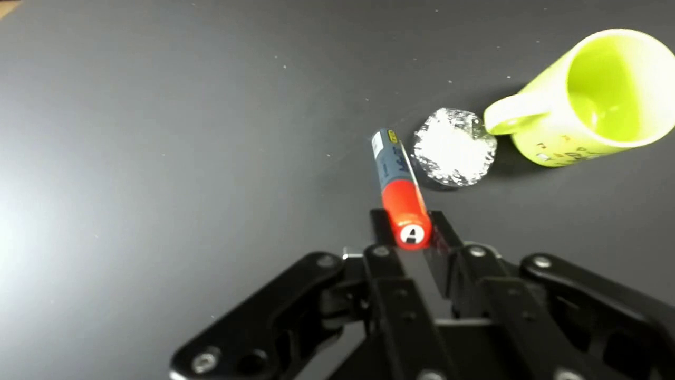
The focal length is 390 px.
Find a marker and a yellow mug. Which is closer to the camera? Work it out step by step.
Marker: pixel (402, 197), depth ≈ 17.2 cm
Yellow mug: pixel (591, 111), depth ≈ 35.4 cm
Compare the depths: 17.2 < 35.4
Closer: marker
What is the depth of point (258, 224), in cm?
36.0
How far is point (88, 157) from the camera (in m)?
0.366
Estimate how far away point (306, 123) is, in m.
0.369
